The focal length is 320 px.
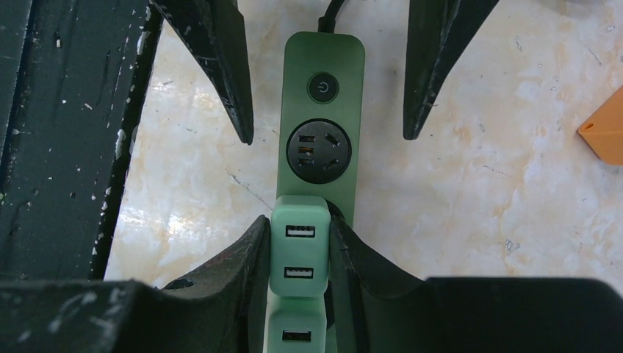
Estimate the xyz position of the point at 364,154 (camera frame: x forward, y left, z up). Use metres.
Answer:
(0.212, -0.035, 0.016)

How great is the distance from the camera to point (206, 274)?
7.9cm

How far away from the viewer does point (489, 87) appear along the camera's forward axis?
216 millimetres

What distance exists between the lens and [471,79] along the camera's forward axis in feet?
0.704

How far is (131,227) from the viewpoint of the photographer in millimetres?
203

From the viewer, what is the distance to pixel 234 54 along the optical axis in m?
0.140

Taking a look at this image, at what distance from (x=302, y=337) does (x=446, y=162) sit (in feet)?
0.489

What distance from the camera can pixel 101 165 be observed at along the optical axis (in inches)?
7.75

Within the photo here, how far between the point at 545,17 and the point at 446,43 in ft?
0.531

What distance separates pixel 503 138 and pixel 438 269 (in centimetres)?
10.2

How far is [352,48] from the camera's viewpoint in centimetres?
17.5

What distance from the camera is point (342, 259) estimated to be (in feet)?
0.306

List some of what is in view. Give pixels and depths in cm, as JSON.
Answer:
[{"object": "pale green USB plug adapter", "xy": [299, 250], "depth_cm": 13.3}]

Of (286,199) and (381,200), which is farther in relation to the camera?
(381,200)

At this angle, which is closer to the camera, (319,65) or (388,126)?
(319,65)

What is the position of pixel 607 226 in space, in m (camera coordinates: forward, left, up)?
(0.231, -0.218, -0.035)

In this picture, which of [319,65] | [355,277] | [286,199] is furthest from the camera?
[319,65]

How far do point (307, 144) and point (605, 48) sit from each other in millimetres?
226
